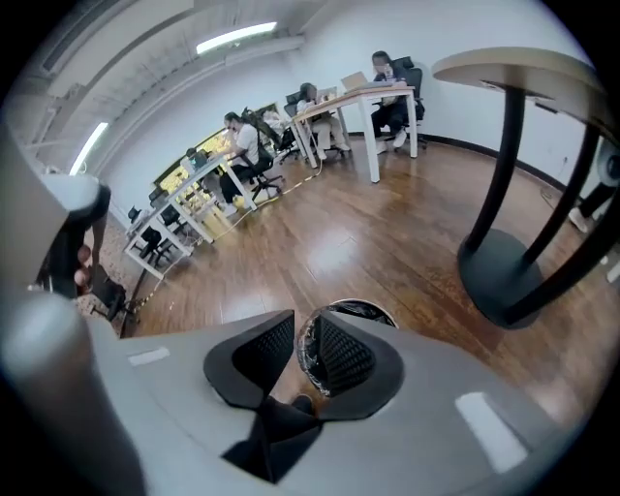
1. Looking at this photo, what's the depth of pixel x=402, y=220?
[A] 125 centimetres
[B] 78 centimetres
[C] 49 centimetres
B
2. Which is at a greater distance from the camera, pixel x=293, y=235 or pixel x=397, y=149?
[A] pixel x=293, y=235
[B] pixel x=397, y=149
B
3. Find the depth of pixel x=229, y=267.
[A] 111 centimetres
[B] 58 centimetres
A
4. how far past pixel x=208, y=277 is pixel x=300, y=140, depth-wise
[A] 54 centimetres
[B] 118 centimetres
B
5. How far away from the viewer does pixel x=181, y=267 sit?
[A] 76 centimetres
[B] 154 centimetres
B
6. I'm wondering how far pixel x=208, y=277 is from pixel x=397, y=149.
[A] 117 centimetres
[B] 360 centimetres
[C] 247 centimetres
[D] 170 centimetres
C
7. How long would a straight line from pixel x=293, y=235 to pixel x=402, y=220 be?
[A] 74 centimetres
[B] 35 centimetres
A
